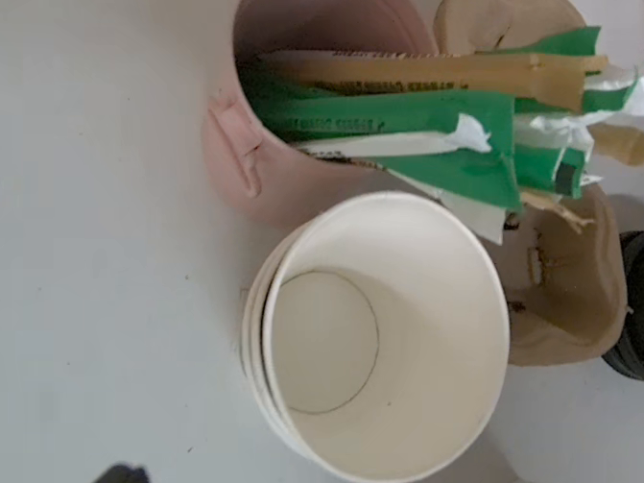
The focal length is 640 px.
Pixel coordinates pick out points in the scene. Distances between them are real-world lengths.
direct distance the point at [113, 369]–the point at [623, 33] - 40.3 centimeters.
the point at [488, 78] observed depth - 19.8 centimeters.
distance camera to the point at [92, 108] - 35.1 centimeters.
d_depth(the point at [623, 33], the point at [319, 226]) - 23.6 centimeters.
